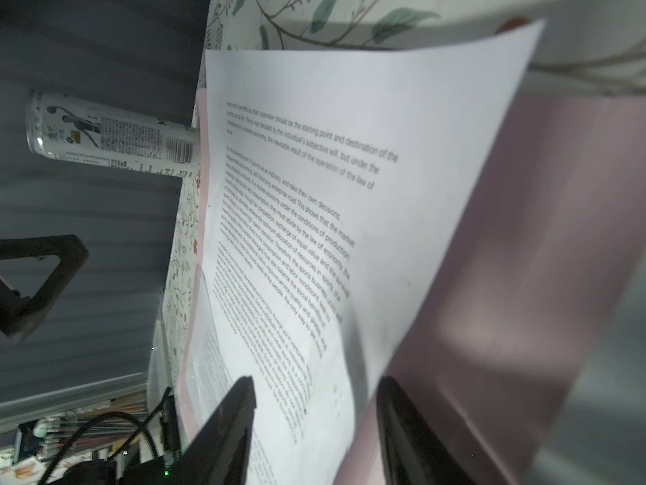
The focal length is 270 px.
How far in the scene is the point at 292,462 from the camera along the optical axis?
0.15 m

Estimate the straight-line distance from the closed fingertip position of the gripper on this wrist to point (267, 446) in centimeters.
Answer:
11.0

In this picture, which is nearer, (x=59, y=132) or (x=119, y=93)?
(x=59, y=132)

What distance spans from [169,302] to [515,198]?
518 millimetres

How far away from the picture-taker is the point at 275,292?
0.528ft

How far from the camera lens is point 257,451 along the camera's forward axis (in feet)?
0.60

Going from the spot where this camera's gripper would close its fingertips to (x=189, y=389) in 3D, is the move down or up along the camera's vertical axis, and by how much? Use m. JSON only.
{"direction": "down", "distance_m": 0.120}

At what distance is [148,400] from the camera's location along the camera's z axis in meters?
0.65

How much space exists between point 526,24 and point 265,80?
13.5 cm

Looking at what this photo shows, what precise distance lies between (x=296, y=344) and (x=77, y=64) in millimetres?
413

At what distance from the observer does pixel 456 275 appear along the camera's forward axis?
3.34 inches

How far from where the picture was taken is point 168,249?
521 mm

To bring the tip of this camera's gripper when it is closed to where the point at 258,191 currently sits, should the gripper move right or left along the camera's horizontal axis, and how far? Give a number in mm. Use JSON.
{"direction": "left", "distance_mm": 40}

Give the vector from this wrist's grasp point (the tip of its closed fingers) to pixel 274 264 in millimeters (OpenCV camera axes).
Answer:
(-26, -36, 66)

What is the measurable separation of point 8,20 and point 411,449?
0.48 m

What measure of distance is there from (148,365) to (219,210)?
2.063 feet

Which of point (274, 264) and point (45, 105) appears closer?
point (274, 264)

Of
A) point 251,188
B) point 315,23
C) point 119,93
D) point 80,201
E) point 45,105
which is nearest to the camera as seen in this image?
point 315,23

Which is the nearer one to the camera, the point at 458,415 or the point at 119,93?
the point at 458,415

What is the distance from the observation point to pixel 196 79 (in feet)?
1.24

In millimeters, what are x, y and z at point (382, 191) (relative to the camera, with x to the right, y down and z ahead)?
(21, -17, 97)

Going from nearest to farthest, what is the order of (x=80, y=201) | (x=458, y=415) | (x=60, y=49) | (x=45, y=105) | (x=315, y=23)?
(x=458, y=415), (x=315, y=23), (x=45, y=105), (x=60, y=49), (x=80, y=201)

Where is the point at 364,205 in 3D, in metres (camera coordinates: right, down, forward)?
(0.016, -0.013, 0.104)

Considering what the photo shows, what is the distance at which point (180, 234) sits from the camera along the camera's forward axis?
16.21 inches

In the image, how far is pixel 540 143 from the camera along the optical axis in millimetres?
69

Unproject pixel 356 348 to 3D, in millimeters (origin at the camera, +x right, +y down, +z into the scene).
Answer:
(14, 41, 114)

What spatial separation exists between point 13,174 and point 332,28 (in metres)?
0.47
